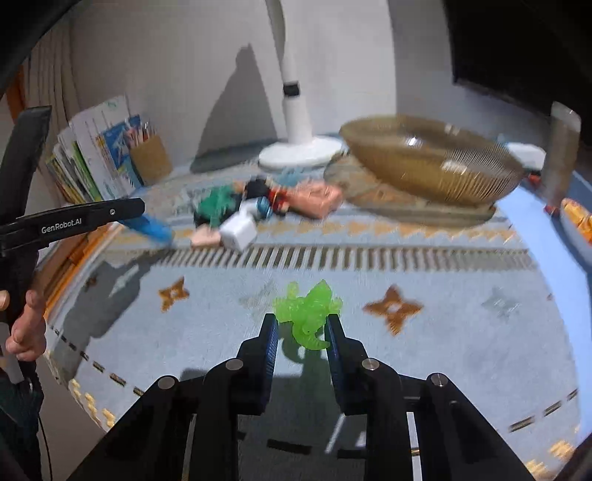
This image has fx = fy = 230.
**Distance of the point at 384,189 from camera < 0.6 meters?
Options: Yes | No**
Yes

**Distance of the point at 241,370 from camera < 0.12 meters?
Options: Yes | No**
Yes

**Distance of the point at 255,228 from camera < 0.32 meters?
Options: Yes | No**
Yes

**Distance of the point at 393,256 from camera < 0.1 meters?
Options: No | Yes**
No

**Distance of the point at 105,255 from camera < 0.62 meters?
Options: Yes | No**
Yes

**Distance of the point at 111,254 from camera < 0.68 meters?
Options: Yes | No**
Yes

